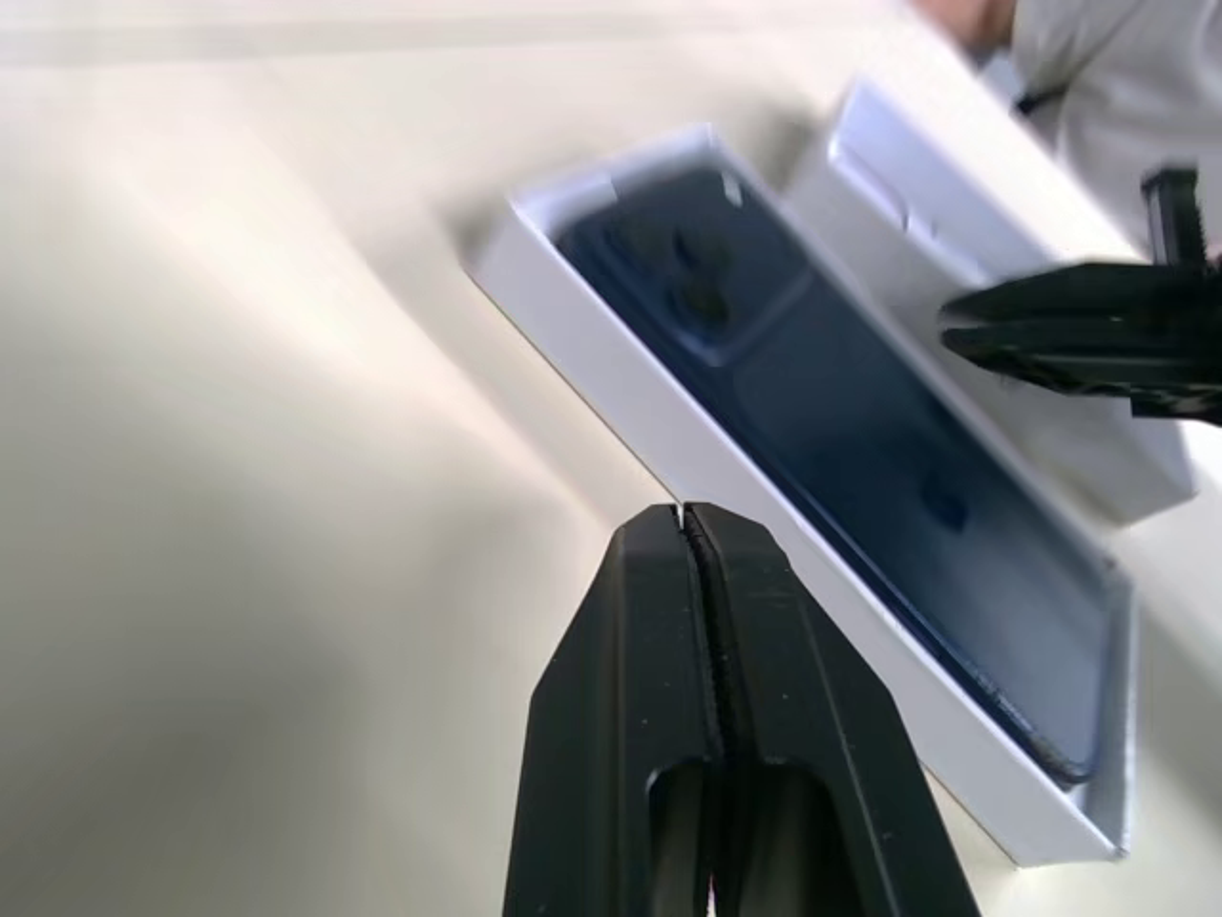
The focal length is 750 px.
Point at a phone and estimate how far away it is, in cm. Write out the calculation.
Location: (690, 256)
Endpoints: (629, 191), (1102, 695)
Size in pixels = sqrt((1102 - 629)**2 + (695 - 191)**2) = 691 px
True size ~ 16.6 cm
Distance from the camera = focal length * true size / size in pixels = 750 * 16.6 / 691 = 18.0 cm
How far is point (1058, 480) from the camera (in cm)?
27.8
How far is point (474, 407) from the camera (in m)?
0.148
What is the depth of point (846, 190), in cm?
24.4
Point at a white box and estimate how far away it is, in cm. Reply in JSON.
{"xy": [1041, 822], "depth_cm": 14.9}
